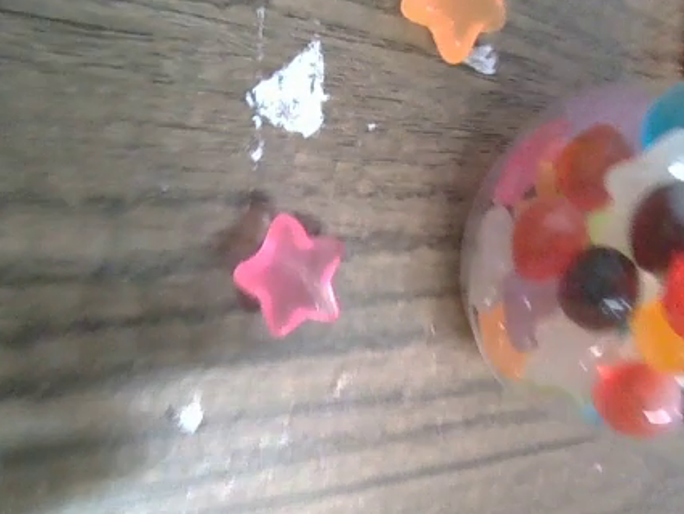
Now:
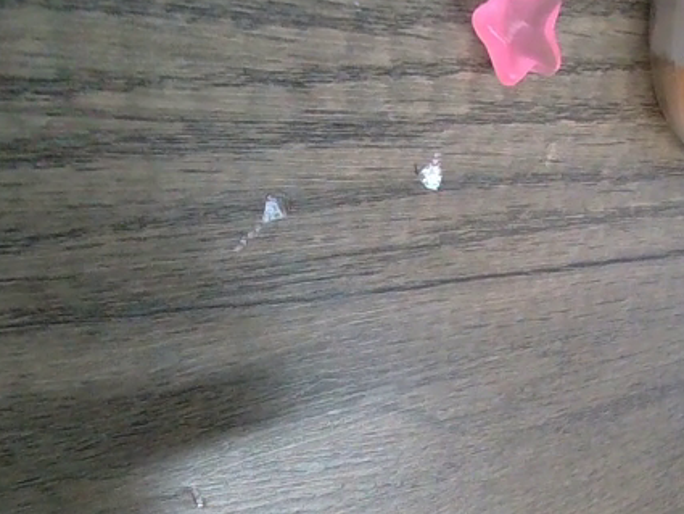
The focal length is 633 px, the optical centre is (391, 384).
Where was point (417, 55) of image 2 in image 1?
[176, 302]
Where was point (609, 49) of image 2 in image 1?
[414, 280]
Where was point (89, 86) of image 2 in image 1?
out of view
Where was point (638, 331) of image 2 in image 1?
out of view
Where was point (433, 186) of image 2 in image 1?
[192, 426]
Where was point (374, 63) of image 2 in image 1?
[117, 316]
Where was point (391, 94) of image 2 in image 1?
[140, 343]
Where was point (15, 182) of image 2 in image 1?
out of view
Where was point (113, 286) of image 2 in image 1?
out of view
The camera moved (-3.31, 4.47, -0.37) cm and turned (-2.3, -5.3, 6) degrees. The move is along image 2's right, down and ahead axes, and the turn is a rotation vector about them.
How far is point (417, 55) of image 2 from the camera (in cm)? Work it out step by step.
Match in image 1: (176, 302)
Lens distortion: small
Without the rotation = (176, 302) rotated by (2.3, 5.3, -6) degrees = (230, 298)
Parallax in y = 298 − 55 = 243 px
Pixels from centre = 298 − 384 = -86 px
Depth = (focal length × move down − pixels from centre × move ahead) / parallax = (633 × 4.47 − (-86) × (-0.37)) / 243 = (2829.51 − 31.82) / 243 = 2797.69 / 243 = 11.5 cm
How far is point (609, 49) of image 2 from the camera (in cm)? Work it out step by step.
Match in image 1: (414, 280)
Lens distortion: small
Without the rotation = (414, 280) rotated by (2.3, 5.3, -6) degrees = (461, 248)
Parallax in y = 248 − 49 = 199 px
Pixels from centre = 248 − 384 = -136 px
Depth = (focal length × move down − pixels from centre × move ahead) / parallax = (633 × 4.47 − (-136) × (-0.37)) / 199 = (2829.51 − 50.32) / 199 = 2779.19 / 199 = 14.0 cm
